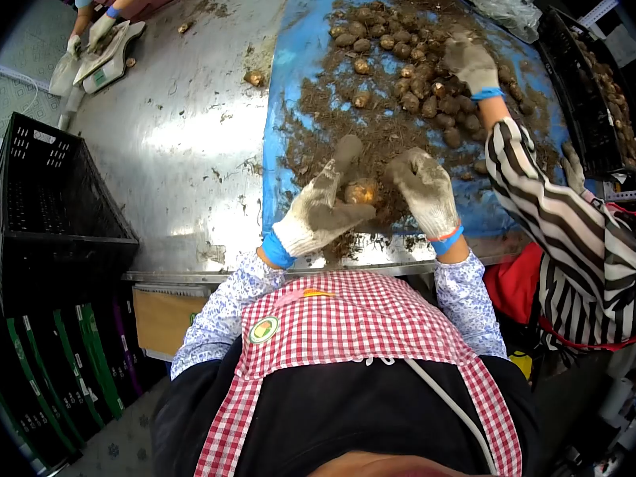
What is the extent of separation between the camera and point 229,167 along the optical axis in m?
0.508

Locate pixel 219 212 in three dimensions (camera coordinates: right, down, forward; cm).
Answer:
(-22.0, -5.6, 51.2)

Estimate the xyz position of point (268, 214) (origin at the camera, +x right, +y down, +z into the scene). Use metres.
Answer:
(-0.104, -0.050, 0.502)

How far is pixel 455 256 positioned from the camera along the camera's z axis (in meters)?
0.293

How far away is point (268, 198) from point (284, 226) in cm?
21.8

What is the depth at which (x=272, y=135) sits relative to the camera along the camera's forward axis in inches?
19.56

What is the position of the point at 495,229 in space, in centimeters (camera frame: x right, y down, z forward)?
(41.8, -2.0, 46.6)

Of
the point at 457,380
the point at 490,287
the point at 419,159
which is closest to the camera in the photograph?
the point at 457,380

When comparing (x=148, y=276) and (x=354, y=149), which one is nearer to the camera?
(x=354, y=149)

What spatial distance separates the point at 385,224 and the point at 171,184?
0.511 m

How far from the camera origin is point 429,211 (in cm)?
27.4

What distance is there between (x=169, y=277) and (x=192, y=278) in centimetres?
7.3

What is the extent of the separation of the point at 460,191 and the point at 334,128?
1.012 feet

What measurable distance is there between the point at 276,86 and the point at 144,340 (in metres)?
1.032

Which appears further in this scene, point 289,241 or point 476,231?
point 476,231

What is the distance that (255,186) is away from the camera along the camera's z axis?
1.649ft

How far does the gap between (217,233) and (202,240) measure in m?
0.045

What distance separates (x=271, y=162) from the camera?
496 mm

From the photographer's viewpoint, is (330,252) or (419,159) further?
(330,252)

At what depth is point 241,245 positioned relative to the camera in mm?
504

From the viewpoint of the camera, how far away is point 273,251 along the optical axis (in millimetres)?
310

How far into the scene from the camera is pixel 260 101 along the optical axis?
0.500 meters

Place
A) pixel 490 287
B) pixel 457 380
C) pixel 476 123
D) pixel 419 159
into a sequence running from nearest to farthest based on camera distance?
pixel 457 380, pixel 419 159, pixel 476 123, pixel 490 287
